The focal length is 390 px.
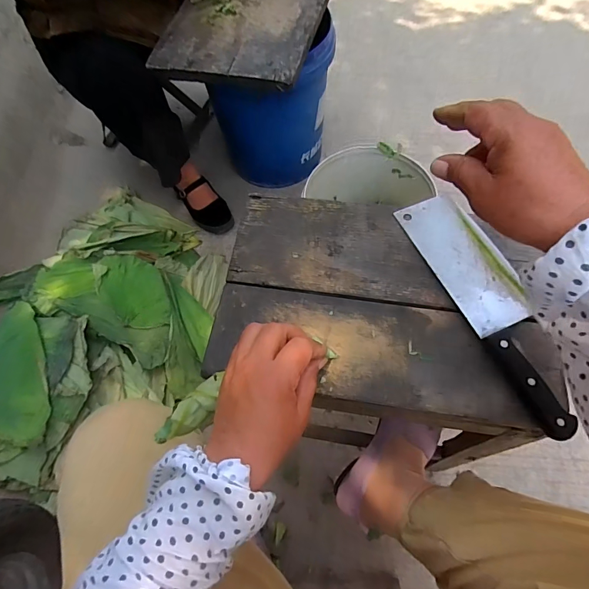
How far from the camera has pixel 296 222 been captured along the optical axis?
483 mm

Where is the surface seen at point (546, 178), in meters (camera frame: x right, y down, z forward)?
(0.161, -0.074, 0.244)

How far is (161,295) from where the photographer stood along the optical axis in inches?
35.89

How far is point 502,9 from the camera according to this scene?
1.513 metres

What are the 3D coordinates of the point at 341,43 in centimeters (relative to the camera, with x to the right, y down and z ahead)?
(18.0, -95.6, 146.4)

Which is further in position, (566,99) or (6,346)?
(566,99)

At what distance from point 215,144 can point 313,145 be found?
0.386 meters

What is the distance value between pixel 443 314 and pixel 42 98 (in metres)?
1.487

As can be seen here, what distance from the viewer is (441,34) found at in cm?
149.2

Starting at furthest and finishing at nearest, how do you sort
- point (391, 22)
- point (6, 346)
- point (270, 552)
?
point (391, 22) → point (6, 346) → point (270, 552)

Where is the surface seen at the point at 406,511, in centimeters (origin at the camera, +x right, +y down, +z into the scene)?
(13.9, 26.9, 48.7)

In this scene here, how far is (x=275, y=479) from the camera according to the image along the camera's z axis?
0.787 metres

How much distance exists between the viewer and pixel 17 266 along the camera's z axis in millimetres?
1078

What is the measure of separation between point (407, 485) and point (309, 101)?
80.8 centimetres

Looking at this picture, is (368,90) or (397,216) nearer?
(397,216)

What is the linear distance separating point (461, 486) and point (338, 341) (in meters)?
0.250

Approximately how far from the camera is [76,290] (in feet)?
2.985

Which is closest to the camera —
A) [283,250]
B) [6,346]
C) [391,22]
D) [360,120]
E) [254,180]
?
[283,250]

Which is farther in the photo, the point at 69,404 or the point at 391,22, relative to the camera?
the point at 391,22

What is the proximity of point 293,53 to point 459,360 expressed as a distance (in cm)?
66.5

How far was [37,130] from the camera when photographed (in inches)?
49.39

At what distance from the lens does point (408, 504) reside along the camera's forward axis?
491 mm

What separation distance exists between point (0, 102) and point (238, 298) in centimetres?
132.7
